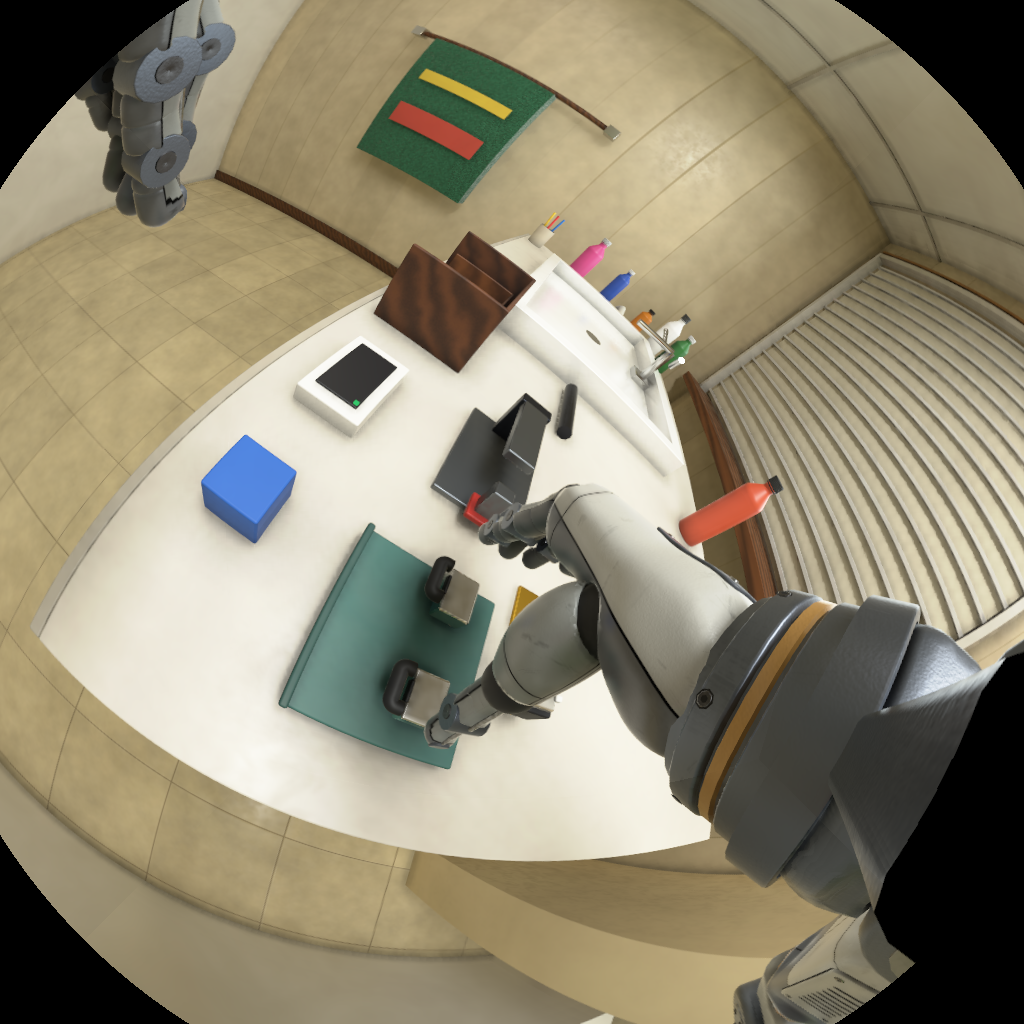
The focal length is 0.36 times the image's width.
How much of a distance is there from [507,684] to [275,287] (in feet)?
6.882

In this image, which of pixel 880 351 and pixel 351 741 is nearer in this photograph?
pixel 351 741

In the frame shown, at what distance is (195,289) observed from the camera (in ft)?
3.330

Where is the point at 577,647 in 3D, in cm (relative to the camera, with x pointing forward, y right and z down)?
(9.3, 1.8, 3.7)

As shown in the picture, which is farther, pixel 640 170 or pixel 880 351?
pixel 640 170

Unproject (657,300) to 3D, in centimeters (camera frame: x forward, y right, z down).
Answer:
(180.9, 87.0, -126.4)

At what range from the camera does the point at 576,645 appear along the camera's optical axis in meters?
0.093

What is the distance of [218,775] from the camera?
4.88 inches

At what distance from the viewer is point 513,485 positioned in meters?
0.395

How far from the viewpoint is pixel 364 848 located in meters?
0.655

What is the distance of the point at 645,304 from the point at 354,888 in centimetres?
292.0

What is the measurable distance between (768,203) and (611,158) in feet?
3.026

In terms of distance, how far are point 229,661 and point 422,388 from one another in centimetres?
33.0

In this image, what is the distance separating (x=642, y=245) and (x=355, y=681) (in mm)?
2289

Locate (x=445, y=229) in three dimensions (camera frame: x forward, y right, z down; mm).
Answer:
(1723, -403, -1710)

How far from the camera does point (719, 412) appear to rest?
1.814 m

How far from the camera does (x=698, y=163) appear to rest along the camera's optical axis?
1124 millimetres

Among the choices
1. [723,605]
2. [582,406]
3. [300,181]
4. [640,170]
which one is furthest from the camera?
[300,181]

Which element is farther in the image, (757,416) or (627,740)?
(757,416)

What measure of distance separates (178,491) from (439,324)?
33.4cm

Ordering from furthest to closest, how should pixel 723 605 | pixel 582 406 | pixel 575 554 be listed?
pixel 582 406 > pixel 575 554 > pixel 723 605

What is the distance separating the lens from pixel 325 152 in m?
1.305

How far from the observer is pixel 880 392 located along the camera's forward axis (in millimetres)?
908
